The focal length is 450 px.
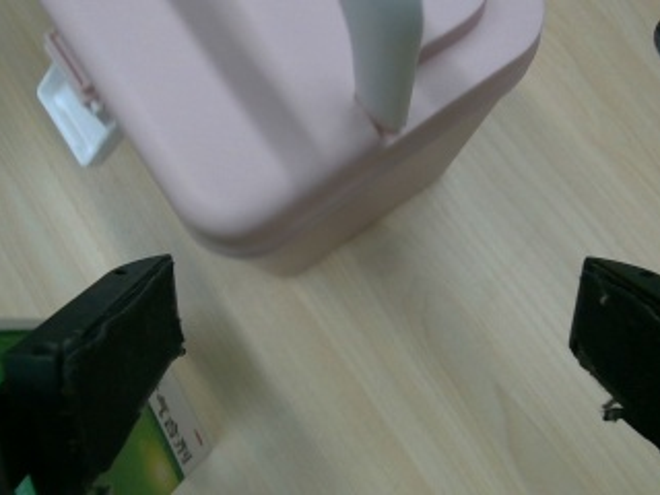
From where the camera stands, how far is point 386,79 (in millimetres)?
120

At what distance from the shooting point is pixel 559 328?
0.924 feet

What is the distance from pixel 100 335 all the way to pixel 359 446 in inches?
9.51

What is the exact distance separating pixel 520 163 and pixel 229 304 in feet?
0.704

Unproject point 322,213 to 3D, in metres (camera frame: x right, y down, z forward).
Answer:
(-0.003, -0.012, 0.165)

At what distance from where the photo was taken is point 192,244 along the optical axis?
0.978 feet

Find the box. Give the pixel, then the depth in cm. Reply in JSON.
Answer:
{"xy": [291, 114], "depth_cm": 14.6}

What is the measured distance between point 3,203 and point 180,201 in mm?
237

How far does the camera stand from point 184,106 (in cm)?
14.7

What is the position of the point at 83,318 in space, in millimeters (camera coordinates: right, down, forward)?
(-37, 11, 67)

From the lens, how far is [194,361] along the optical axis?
0.285 m

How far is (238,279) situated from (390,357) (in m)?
0.110

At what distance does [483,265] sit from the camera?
0.950ft

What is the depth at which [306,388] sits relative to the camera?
0.921 feet

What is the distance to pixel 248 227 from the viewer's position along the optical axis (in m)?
0.147

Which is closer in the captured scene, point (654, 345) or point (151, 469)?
point (654, 345)

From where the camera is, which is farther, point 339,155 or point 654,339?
point 339,155
